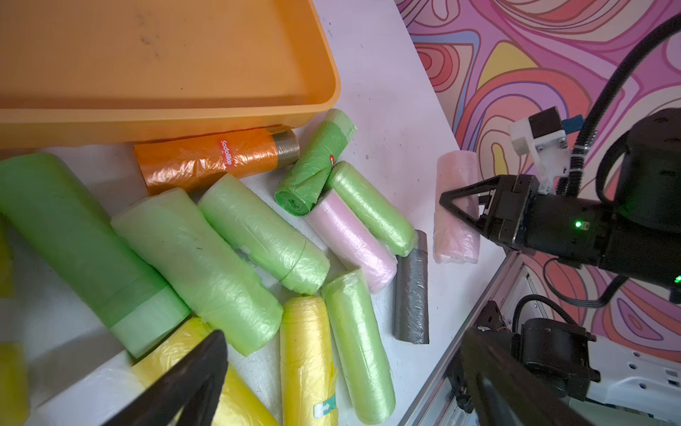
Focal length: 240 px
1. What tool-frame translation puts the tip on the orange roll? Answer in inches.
Left: 4.8 inches, then up: 1.2 inches, then forward: 5.9 inches
